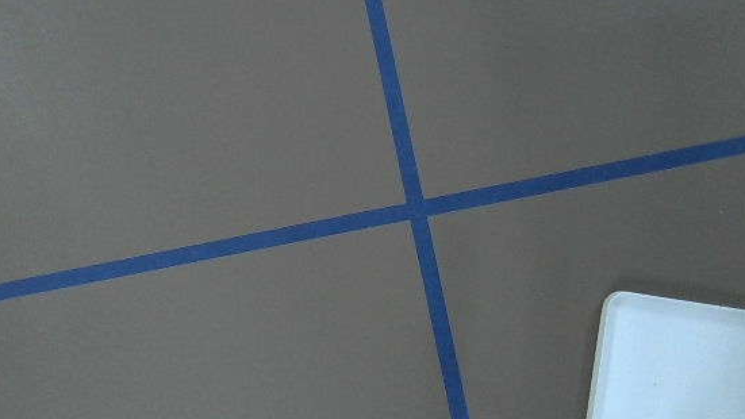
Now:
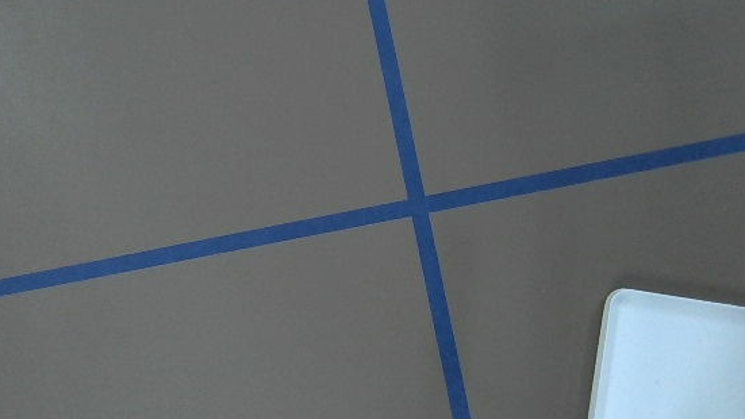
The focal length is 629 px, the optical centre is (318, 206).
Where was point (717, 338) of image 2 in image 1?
[714, 340]
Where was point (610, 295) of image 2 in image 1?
[608, 298]
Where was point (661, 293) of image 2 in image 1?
[659, 296]
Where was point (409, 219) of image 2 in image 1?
[407, 223]
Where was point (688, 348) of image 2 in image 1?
[686, 350]
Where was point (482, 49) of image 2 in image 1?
[479, 53]
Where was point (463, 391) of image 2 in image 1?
[462, 393]
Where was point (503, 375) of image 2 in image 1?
[502, 377]
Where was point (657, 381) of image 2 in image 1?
[655, 383]
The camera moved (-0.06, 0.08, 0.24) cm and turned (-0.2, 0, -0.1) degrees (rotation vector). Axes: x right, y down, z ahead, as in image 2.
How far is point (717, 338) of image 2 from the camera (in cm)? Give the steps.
Match in image 1: (714, 340)
Lens distortion: small
Corrected for the turn = (714, 340) rotated by (0.2, 0, 0.1) degrees = (713, 338)
Shift in x = 713 - 717 = -4 px, too small to triangulate
Depth ~ 34.8 cm
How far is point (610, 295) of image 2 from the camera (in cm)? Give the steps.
Match in image 1: (608, 298)
Lens distortion: small
Corrected for the turn = (608, 298) rotated by (0.2, 0, 0.1) degrees = (608, 296)
Shift in x = 608 - 610 = -2 px, too small to triangulate
Depth ~ 35.3 cm
